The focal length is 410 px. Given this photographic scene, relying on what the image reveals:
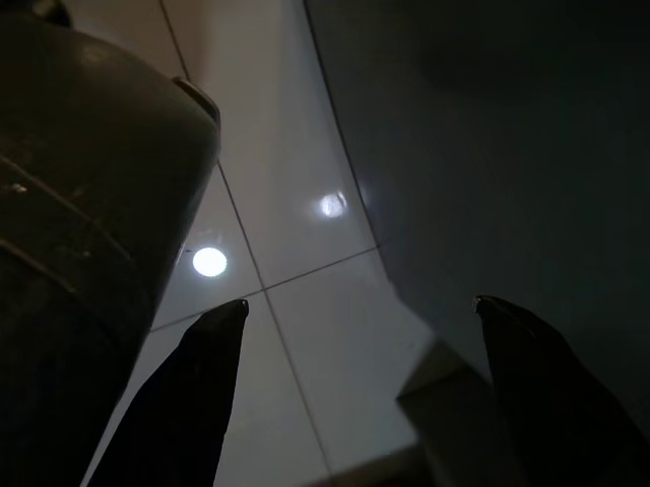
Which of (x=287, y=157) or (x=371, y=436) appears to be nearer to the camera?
(x=287, y=157)

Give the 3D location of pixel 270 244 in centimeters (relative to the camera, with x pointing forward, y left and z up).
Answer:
(67.8, 8.9, -0.8)

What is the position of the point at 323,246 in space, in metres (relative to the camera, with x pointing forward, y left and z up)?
(0.708, 0.003, -0.012)

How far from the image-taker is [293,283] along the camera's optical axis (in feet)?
2.295

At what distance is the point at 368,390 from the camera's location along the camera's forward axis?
2.638ft

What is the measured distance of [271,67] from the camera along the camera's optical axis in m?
0.601

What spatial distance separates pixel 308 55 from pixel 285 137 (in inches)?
4.86

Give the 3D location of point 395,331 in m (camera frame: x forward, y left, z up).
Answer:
(0.795, -0.135, -0.177)

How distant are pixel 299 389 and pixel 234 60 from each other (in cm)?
56.0

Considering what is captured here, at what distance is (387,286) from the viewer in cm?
75.9

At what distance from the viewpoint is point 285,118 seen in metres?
0.627

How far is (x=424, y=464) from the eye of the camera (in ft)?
2.765

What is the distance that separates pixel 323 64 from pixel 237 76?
0.408 ft

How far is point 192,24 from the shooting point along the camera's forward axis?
0.561 metres

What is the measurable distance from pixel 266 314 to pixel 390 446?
1.346ft

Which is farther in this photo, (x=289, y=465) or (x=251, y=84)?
(x=289, y=465)

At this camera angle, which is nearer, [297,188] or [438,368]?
[297,188]

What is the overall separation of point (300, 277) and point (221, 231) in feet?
0.494

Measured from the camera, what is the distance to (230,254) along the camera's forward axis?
0.666 metres

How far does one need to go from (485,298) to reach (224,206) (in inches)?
22.72

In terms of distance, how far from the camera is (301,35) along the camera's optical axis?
0.601 m
